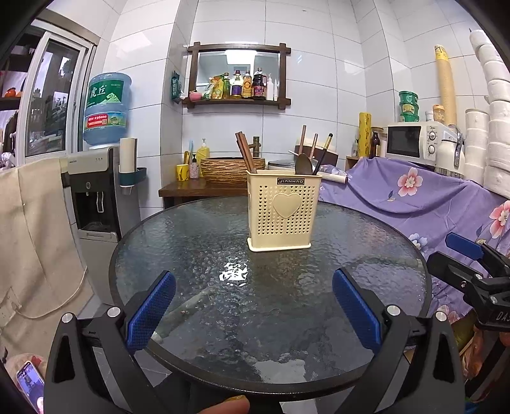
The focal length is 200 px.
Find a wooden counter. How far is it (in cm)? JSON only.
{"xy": [198, 188], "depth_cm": 99.1}
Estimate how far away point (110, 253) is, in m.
0.808
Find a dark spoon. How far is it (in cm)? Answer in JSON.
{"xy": [303, 164], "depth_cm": 38.4}
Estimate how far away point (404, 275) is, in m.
0.294
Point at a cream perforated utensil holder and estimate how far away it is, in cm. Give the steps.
Location: (282, 212)
Edges: (248, 210), (316, 210)
Span in pixels = 316 − 248 = 68 px
True span ≈ 13.6 cm
Depth = focal length × true span / span in pixels = 200 × 13.6 / 68 = 40.0 cm
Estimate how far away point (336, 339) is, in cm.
18.6
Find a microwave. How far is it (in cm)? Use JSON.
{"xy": [414, 140], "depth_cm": 77.1}
